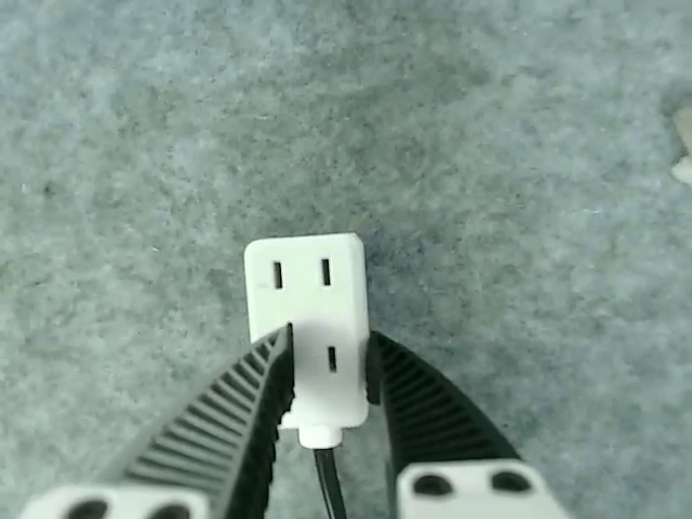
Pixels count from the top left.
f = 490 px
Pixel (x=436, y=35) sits 13.8 centimeters from the camera.
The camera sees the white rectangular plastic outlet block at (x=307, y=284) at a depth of 12.5 centimeters.
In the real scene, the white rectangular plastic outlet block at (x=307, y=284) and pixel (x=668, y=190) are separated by 10.6 centimeters, point to point.
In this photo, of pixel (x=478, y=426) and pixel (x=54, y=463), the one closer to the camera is pixel (x=478, y=426).
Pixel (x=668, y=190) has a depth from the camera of 14.0 centimeters.
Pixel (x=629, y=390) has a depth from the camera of 14.2 centimeters.
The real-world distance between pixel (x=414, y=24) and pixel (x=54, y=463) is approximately 16.2 centimeters.
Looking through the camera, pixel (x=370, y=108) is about 13.9 centimeters away.
